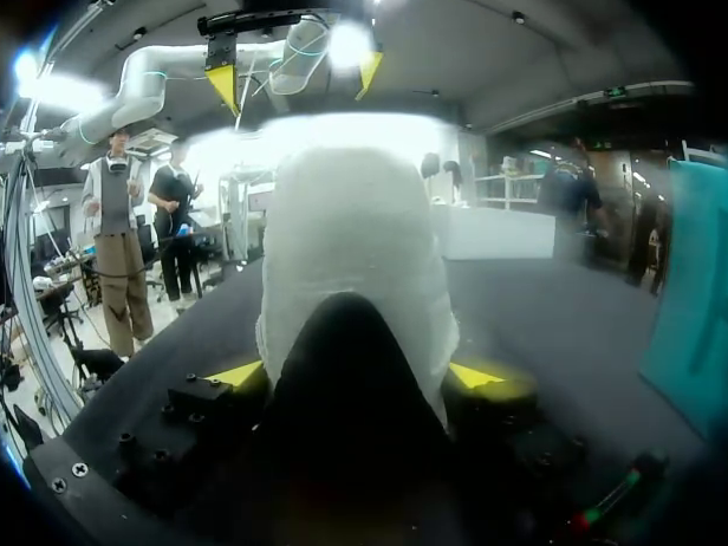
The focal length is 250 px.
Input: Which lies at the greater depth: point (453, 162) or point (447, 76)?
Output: The farther one is point (453, 162).
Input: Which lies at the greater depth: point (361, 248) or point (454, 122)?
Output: The farther one is point (454, 122).
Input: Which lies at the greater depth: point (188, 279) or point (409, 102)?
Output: The farther one is point (409, 102).
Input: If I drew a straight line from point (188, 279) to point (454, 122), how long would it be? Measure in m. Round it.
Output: The distance is about 5.2 m.
